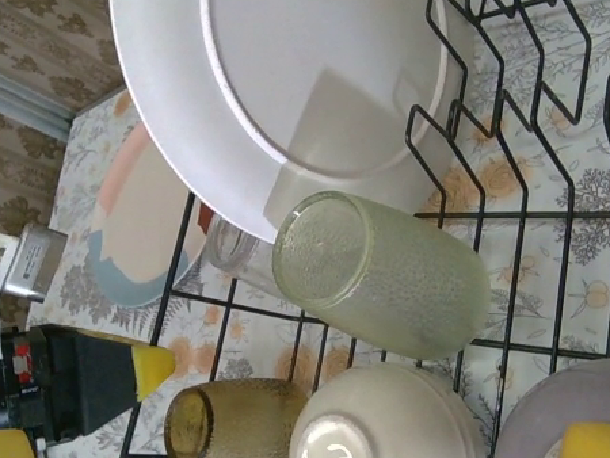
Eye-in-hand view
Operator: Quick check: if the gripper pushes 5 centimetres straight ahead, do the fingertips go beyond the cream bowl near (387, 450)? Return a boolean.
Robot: False
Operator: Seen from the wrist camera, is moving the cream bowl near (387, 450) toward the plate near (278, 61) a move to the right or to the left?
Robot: left
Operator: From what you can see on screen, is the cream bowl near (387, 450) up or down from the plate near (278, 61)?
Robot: down
